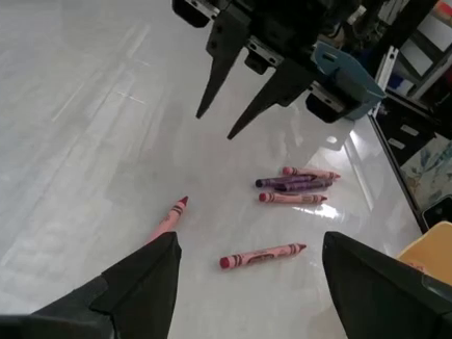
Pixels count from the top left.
Prompt: Tell me the along-axis distance from the gripper's tips to the pink crayon at 290,171.
Response: 28.3 centimeters

Prompt: you're the gripper. is the pink-red crayon at 266,198 less than 33 centimeters from your fingertips? Write 1 for yes and 0 for no.
Response: 1

Prompt: Tell me whether the pink crayon at 290,171 sits left of the fingers. Write 1 for yes and 0 for no.
Response: 0

